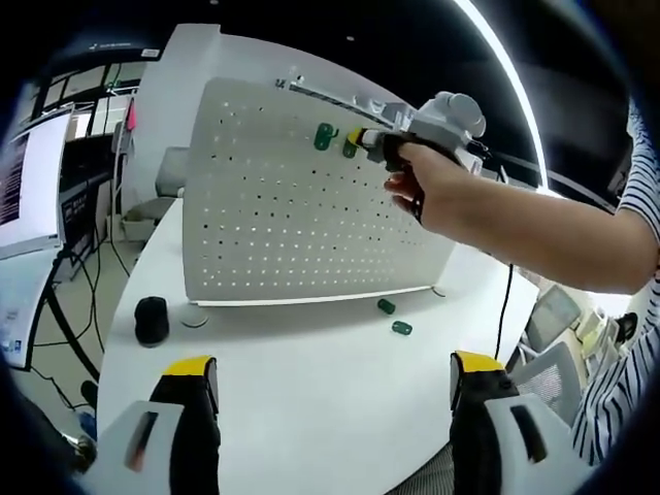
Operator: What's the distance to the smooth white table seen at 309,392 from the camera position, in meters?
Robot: 0.260 m.
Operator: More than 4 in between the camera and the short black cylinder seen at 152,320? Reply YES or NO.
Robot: YES.
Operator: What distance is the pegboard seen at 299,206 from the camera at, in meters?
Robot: 0.343 m.
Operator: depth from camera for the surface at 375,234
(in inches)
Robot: 17.6 in.
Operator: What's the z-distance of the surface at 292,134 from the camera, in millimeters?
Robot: 280 mm.
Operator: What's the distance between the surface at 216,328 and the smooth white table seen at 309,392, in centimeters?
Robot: 18.2 cm.
